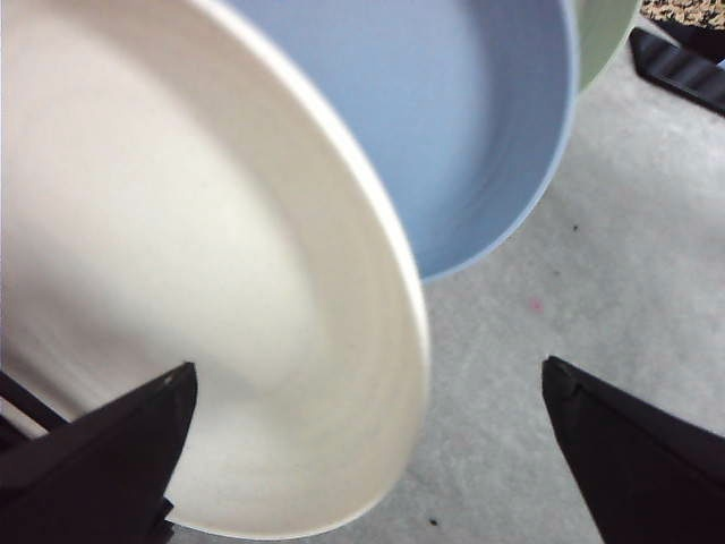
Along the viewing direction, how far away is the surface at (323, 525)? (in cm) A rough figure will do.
16cm.
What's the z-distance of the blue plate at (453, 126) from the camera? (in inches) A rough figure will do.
9in.
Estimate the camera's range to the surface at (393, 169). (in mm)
233mm.
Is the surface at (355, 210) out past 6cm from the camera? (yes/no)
Yes.
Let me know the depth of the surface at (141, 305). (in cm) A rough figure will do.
17cm.
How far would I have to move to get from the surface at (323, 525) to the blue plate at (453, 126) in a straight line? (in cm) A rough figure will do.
16cm.
